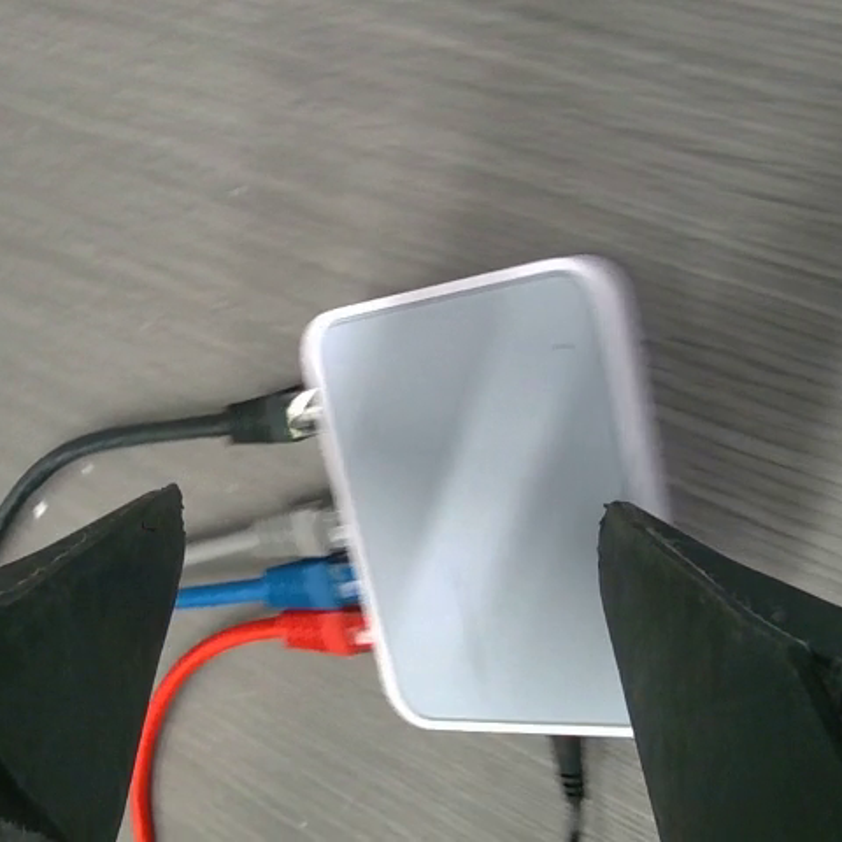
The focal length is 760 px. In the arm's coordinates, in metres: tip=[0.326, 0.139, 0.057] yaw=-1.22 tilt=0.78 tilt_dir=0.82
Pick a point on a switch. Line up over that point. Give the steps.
Switch: pixel (483, 492)
Going straight down, the gripper lands at: (425, 480)
Gap right in the picture ≈ 0.014 m
Gap up in the picture ≈ -0.001 m
Picture right, in the arm's axes = (cos(yaw), sin(yaw)) = (cos(-1.22), sin(-1.22)) = (0.344, -0.939)
Picture up, in the arm's axes = (-sin(yaw), cos(yaw)) = (0.939, 0.344)
Move = gap right × picture right + gap up × picture up = 0.014 × (0.344, -0.939) + (-0.001) × (0.939, 0.344) = (0.004, -0.013) m
Target = tip + move = (0.326, 0.139) + (0.004, -0.013) = (0.330, 0.126) m
Distance to move = √(0.004² + (-0.013)²) = 0.014 m
Already lined up (within 0.02 m)? 0.014 < 0.02, so yes
